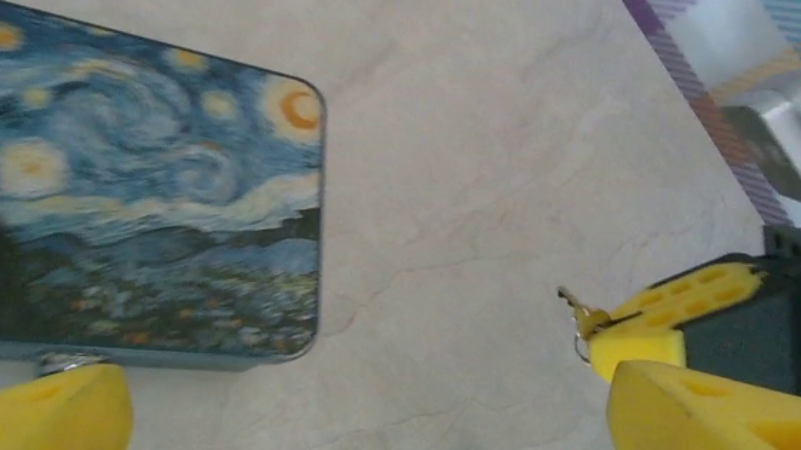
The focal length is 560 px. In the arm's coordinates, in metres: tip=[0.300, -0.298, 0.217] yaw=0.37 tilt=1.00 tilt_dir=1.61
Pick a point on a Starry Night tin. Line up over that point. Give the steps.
Starry Night tin: at (120, 185)
Going straight down, the gripper lands at: (167, 438)
Offset right in the picture ~ -0.042 m
Offset up in the picture ~ 0.084 m
Picture right, in the arm's axes = (cos(yaw), sin(yaw)) = (cos(0.37), sin(0.37)) = (0.932, 0.362)
Picture up, in the arm's axes = (-sin(yaw), cos(yaw)) = (-0.362, 0.932)
Move = offset right * picture right + offset up * picture up = -0.042 * (0.932, 0.362) + 0.084 * (-0.362, 0.932) = (-0.070, 0.063) m
New position = tip + move = (0.300, -0.298) + (-0.070, 0.063) = (0.230, -0.235) m
Distance to move = sqrt((-0.070)**2 + 0.063**2) = 0.094 m
Lined up before the move (within 0.02 m)? 0.094 >= 0.02, so no
